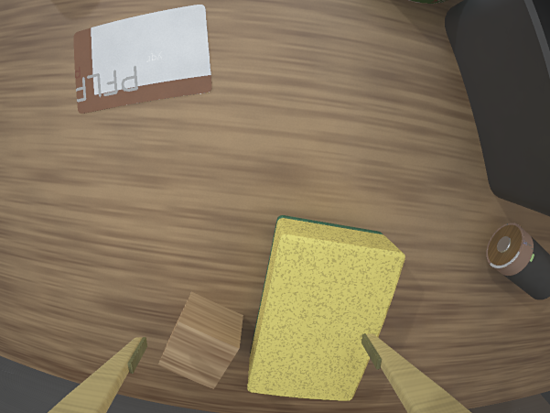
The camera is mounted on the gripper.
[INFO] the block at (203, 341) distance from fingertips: 3.8 cm.
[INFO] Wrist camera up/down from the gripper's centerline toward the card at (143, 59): Up.
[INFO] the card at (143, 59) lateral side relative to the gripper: Left.
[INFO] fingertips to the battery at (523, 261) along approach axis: 1.6 cm.
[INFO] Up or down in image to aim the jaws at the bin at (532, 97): Up.
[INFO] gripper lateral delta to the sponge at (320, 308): Right by 3.4 cm.
